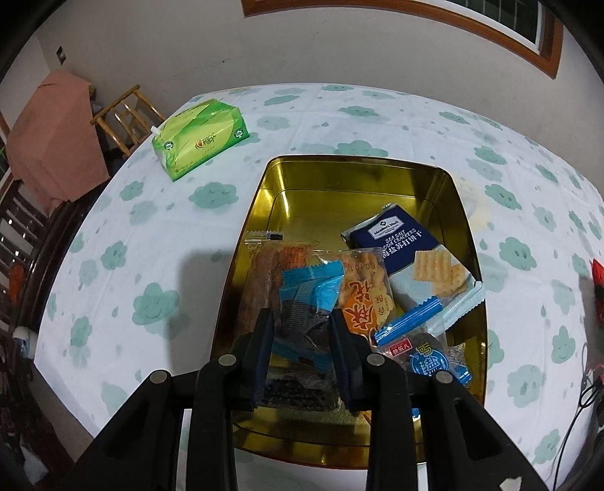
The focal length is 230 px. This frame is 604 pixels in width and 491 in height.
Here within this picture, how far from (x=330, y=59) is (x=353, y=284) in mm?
1127

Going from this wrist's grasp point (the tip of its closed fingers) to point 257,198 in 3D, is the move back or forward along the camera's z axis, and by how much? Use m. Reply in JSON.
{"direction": "forward", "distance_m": 0.052}

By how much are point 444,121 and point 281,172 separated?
33.3 cm

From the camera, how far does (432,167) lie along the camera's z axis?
181mm

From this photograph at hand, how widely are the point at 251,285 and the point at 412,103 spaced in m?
0.446

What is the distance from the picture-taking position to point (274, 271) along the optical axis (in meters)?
0.149

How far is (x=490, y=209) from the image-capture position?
0.211m

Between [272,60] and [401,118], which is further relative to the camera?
[272,60]

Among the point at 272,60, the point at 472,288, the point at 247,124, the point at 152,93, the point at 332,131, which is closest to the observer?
the point at 472,288

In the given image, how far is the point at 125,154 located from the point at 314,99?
1270 mm

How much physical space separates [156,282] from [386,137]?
1.134 feet

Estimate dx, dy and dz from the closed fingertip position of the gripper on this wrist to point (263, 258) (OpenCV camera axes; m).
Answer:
(-0.025, -0.033, 0.028)

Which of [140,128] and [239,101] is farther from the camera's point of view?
[140,128]

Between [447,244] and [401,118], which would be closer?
[447,244]

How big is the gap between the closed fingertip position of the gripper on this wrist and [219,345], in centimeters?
5.4

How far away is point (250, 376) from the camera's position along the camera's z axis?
2.84 inches

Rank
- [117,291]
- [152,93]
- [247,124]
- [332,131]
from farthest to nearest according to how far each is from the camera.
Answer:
[152,93], [247,124], [332,131], [117,291]

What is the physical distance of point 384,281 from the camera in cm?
13.6

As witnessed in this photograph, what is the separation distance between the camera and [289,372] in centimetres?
12.8

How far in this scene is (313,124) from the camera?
316mm

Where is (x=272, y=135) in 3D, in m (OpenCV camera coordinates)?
(-0.042, -0.180, 0.310)

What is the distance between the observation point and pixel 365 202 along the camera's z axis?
0.226m

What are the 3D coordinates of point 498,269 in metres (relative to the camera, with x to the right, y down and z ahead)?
(0.204, 0.013, 0.175)

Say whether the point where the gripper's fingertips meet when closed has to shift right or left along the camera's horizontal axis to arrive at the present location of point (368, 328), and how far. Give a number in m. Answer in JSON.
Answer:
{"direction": "right", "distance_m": 0.037}

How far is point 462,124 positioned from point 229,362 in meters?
0.488

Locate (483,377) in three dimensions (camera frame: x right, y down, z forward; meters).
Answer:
(0.113, 0.075, 0.096)

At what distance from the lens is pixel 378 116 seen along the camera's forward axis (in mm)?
317
